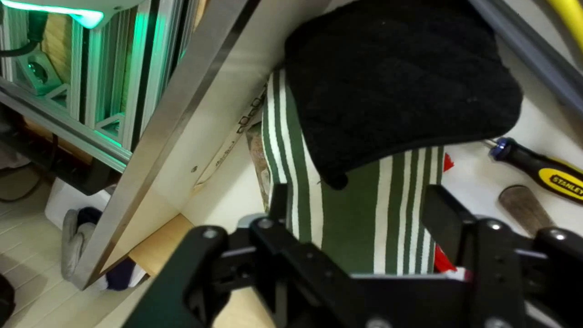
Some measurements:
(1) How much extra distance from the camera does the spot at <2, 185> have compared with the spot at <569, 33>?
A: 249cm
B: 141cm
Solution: B: 141cm
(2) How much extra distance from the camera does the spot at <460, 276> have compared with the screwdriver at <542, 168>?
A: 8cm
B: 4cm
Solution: A: 8cm
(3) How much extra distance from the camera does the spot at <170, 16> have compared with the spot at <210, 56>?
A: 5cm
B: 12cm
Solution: B: 12cm
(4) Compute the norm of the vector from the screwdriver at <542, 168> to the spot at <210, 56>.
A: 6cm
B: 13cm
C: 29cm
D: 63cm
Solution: C: 29cm
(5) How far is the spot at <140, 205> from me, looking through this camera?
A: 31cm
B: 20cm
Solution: A: 31cm
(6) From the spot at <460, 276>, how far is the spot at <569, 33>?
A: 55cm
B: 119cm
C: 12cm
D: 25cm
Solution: D: 25cm
